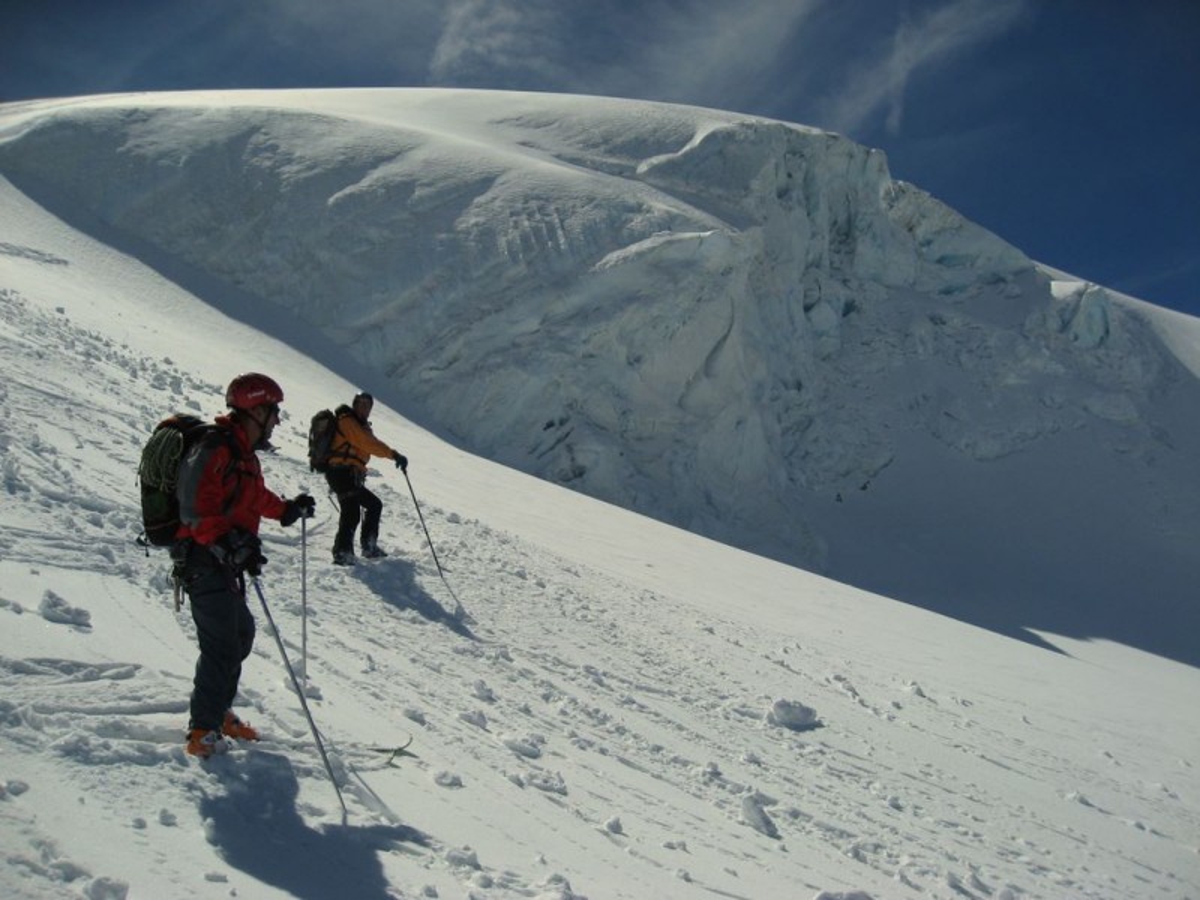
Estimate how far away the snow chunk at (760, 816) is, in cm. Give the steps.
Edge pixels: (747, 792), (772, 838)
True size ≈ 28.3 cm
Size in the image = sqrt((772 - 747)^2 + (838 - 792)^2) = 52 px
Focal length ≈ 950 px
Depth = focal length * true size / size in the image = 950 * 28.3 / 52 = 517.0 cm
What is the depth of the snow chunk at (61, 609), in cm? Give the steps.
Edge pixels: (40, 601), (91, 627)
True size ≈ 28.3 cm
Size in the image = sqrt((91 - 40)^2 + (627 - 601)^2) = 57 px
Depth = focal length * true size / size in the image = 950 * 28.3 / 57 = 471.7 cm
